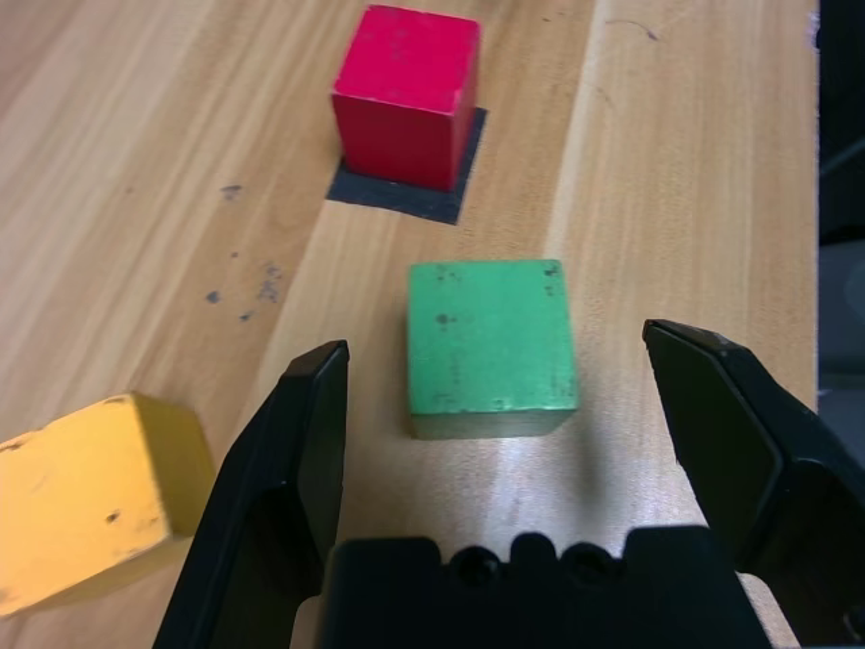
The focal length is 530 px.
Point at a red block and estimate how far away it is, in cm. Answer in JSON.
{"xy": [407, 81], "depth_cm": 16.3}
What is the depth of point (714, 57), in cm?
21.6
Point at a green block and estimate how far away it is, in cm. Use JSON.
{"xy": [491, 344], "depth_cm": 13.3}
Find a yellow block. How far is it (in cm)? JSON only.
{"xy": [106, 487], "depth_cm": 12.2}
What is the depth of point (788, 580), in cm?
8.0
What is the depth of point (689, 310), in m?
0.177
